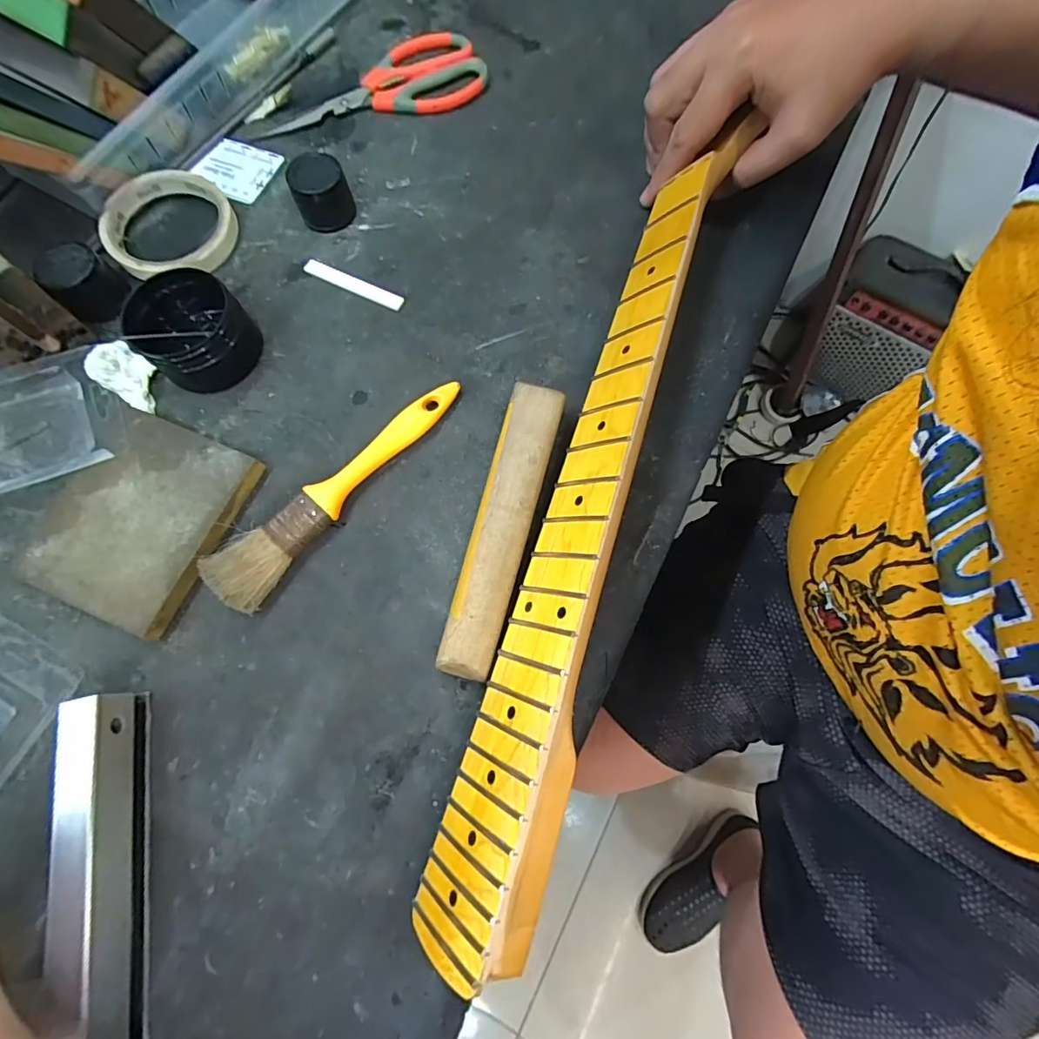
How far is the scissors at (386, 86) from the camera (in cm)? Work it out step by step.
Opposite edges: (244, 126), (485, 91)
Real span parallel to the image plane ≈ 20.8 cm
Span in pixels = sqrt((485 - 244)^2 + (126 - 91)^2) = 244 px
Focal length ≈ 490 px
Depth = focal length * real span / span in pixels = 490 * 20.8 / 244 = 41.8 cm
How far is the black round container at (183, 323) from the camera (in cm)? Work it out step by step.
Opposite edges: (138, 286), (249, 374)
Real span parallel to the image plane ≈ 9.4 cm
Span in pixels = sqrt((249 - 138)^2 + (374 - 286)^2) = 142 px
Depth = focal length * real span / span in pixels = 490 * 9.4 / 142 = 32.4 cm
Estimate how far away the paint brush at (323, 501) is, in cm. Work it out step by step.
Opposite edges: (201, 581), (461, 387)
Real span parallel to the image plane ≈ 20.4 cm
Span in pixels = sqrt((461 - 201)^2 + (581 - 387)^2) = 324 px
Depth = focal length * real span / span in pixels = 490 * 20.4 / 324 = 30.9 cm
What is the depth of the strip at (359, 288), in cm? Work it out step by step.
Opposite edges: (304, 264), (402, 305)
Real span parallel to the image plane ≈ 7.8 cm
Span in pixels = sqrt((402 - 304)^2 + (305 - 264)^2) = 106 px
Depth = focal length * real span / span in pixels = 490 * 7.8 / 106 = 36.1 cm
